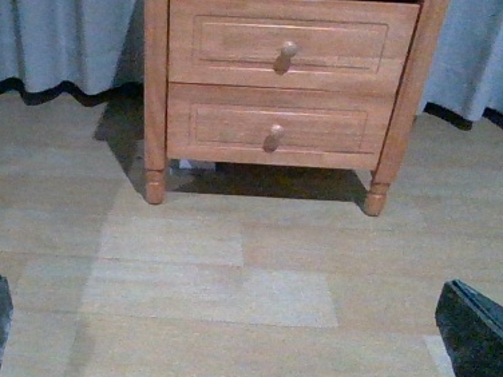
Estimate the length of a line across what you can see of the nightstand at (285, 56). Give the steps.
True span ≈ 43.3 cm
Endpoints: (145, 50), (429, 64)
Span in the image = √((429 − 145)² + (64 − 50)²) = 284 px
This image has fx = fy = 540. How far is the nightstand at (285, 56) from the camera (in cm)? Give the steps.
Depth = focal length × true span ÷ span in the image = 540 × 43.3 ÷ 284 = 82.3 cm
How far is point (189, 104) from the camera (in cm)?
88.1
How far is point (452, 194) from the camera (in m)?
1.083
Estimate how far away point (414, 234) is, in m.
0.960
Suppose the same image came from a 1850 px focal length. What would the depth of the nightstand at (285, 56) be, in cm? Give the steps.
Depth = focal length × true span ÷ span in the image = 1850 × 43.3 ÷ 284 = 282.1 cm
